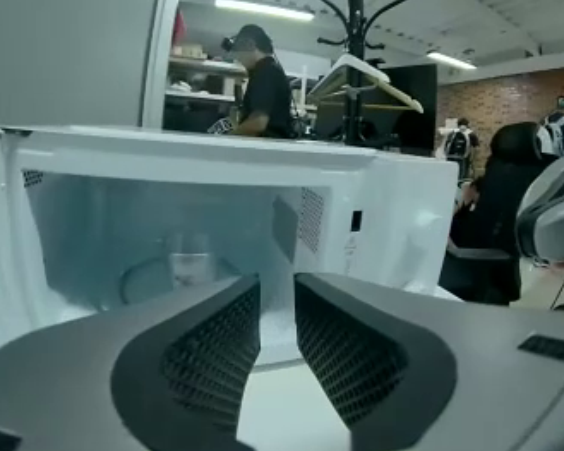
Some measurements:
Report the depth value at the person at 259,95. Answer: 109.4 cm.
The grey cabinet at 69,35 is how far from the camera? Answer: 39.4 cm.
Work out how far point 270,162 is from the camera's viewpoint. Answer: 21.7 cm.
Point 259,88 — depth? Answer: 109.5 cm.
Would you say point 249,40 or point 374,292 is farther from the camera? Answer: Point 249,40.
